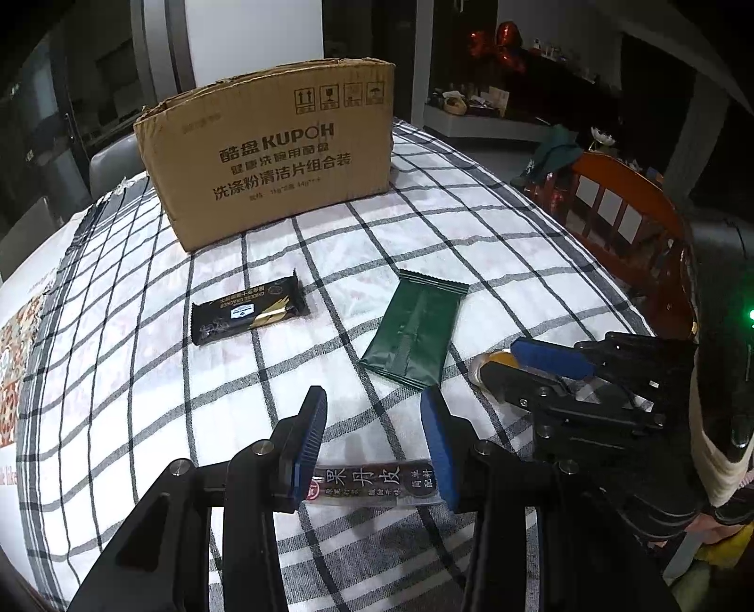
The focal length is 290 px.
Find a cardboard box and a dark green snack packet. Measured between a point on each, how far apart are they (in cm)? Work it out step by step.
Cardboard box: at (239, 154), depth ≈ 19.6 cm
Dark green snack packet: at (406, 351), depth ≈ 17.6 cm
Offset across the image ≈ 20.8 cm
Depth offset = 19.6 - 17.6 = 2.0 cm
Straight-line distance = √(offset across the image² + depth offset²) = √(20.8² + 2.0²) = 20.9 cm
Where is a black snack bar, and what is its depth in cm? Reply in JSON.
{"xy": [278, 300], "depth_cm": 19.9}
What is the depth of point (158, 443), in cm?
14.2
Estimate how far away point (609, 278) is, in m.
0.23
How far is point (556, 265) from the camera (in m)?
0.24
